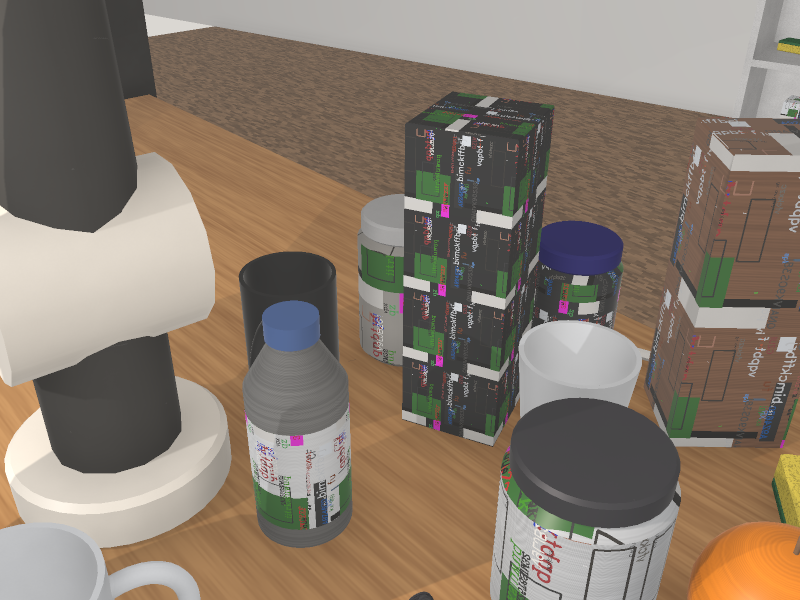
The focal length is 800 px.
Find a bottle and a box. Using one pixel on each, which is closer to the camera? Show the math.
Bottle: pixel (298, 430), depth: about 42.5 cm
Box: pixel (732, 290), depth: about 48.6 cm
Compare the depths: 42.5 < 48.6
Closer: bottle
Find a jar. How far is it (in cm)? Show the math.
Pixel: (584, 504)
Edges: (498, 494), (677, 511)
Span in pixels = sqrt((677 - 498)^2 + (511 - 494)^2) = 180 px
Physical span: about 8.3 cm
Distance from the camera = focal length * physical span / span in pixels = 800 * 8.3 / 180 = 36.9 cm
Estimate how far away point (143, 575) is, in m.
0.356
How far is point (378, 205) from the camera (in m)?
0.601
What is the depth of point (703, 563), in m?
0.393
